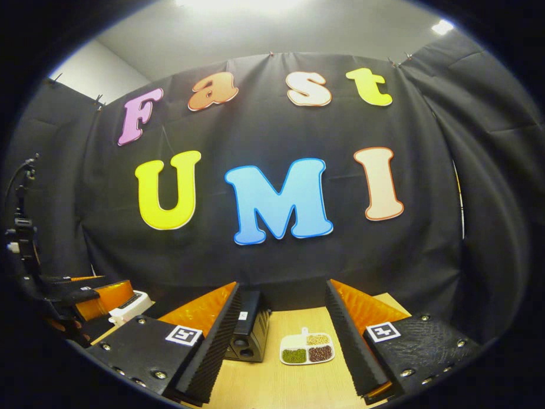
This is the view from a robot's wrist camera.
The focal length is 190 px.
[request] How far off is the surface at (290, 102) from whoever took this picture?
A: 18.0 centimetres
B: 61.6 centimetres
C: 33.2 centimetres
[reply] B
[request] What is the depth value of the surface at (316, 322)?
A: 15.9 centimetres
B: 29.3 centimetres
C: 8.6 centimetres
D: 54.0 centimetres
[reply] D
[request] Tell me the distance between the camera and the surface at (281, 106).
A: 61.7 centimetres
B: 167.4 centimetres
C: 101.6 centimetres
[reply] A
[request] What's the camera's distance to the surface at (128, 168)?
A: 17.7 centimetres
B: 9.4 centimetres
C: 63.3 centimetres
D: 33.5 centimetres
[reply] C
